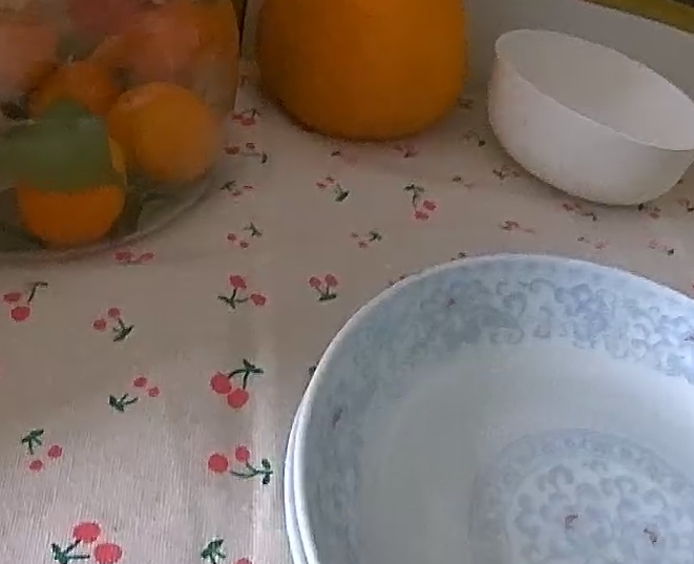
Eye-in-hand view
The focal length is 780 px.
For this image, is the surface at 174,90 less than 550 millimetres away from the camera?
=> Yes.
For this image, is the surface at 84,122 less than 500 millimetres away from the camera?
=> Yes.
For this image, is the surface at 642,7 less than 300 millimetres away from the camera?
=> No.
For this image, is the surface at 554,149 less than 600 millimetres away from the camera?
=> Yes.
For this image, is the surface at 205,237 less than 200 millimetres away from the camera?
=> No.
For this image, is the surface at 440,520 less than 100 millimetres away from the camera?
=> No.
